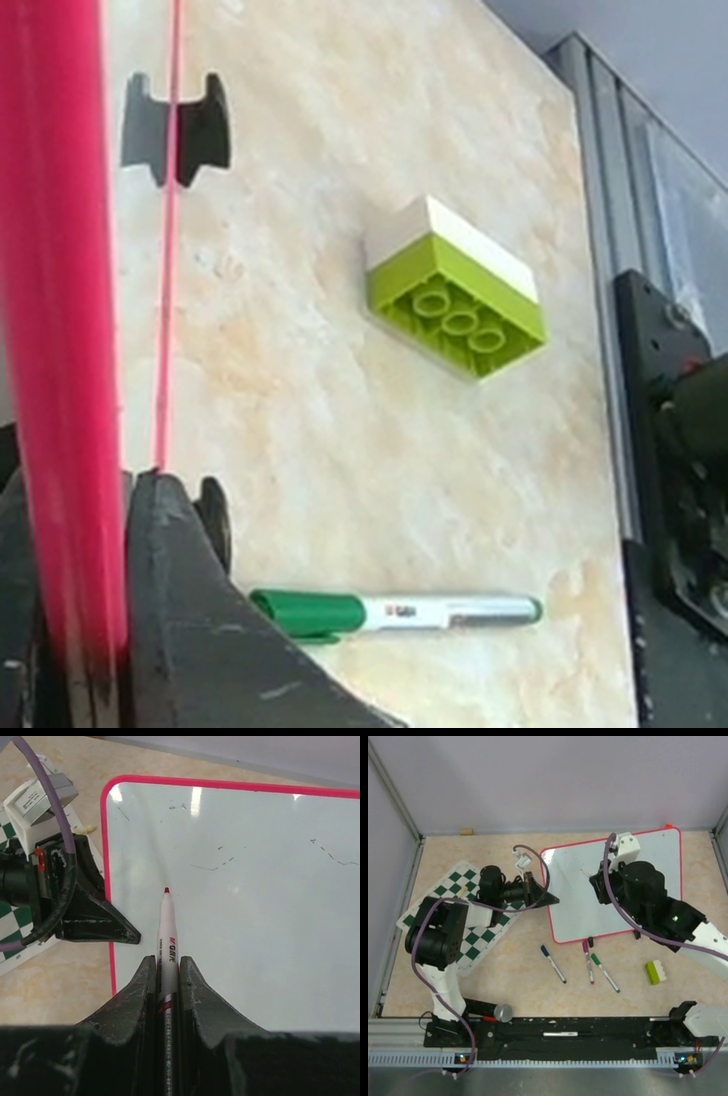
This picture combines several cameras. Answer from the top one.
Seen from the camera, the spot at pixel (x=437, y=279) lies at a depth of 0.473 m.
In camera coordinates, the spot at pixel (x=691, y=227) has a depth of 0.807 m.
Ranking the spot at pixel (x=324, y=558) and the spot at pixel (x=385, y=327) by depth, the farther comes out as the spot at pixel (x=385, y=327).
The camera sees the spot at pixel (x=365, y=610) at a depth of 0.373 m.
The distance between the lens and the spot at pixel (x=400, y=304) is 0.483 m.
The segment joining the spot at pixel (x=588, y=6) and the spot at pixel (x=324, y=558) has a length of 0.535 m.
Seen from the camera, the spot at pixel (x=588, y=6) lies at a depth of 0.817 m.
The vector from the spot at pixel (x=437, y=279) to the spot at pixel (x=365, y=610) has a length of 0.146 m.
